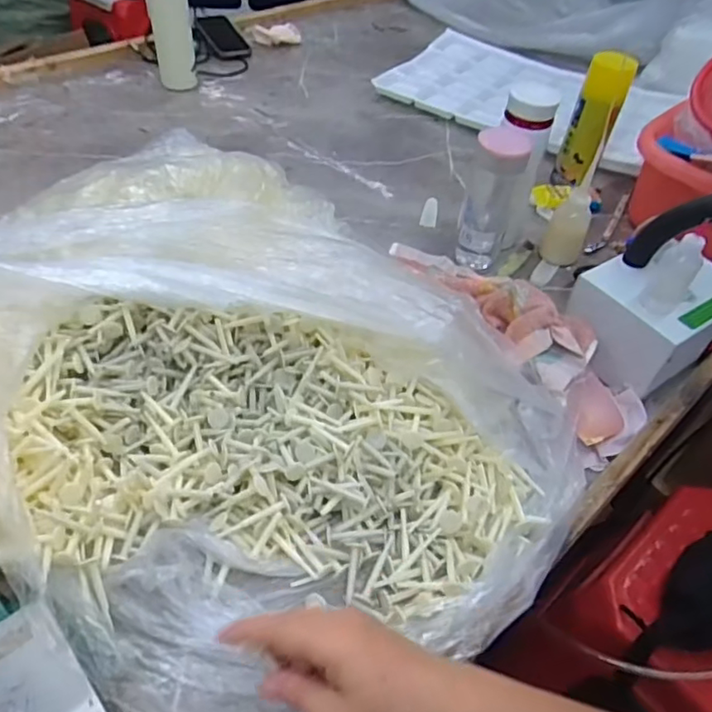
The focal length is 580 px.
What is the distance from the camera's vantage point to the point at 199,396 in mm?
596

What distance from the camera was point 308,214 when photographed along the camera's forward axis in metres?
0.694

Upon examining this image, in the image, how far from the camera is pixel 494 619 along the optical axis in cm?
45.5

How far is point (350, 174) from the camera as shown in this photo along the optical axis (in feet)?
3.146

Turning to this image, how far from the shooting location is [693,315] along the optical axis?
1.999 ft

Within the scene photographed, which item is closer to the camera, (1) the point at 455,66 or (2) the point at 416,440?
(2) the point at 416,440

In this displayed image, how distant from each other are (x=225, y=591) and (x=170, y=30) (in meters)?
0.981

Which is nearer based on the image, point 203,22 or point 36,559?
point 36,559

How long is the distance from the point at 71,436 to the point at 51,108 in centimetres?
73.5

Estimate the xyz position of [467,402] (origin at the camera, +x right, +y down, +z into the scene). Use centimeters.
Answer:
(10.8, 4.5, 56.5)

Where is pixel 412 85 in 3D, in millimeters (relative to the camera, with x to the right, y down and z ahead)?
(114, -545, 1177)

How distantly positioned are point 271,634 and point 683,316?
51.2 centimetres

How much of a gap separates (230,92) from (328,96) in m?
0.188

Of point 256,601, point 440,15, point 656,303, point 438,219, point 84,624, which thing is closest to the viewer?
point 84,624

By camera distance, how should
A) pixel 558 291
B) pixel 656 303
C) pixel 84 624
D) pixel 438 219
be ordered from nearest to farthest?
pixel 84 624
pixel 656 303
pixel 558 291
pixel 438 219

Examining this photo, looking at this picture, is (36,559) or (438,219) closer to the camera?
(36,559)

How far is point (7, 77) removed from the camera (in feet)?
3.485

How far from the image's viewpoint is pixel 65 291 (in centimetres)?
52.6

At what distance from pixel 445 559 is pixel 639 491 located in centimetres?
64.5

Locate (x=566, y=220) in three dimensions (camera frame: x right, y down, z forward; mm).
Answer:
(290, -186, 804)

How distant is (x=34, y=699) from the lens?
39.2 cm

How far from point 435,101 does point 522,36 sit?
38.8 centimetres

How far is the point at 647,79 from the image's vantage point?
1.234 meters
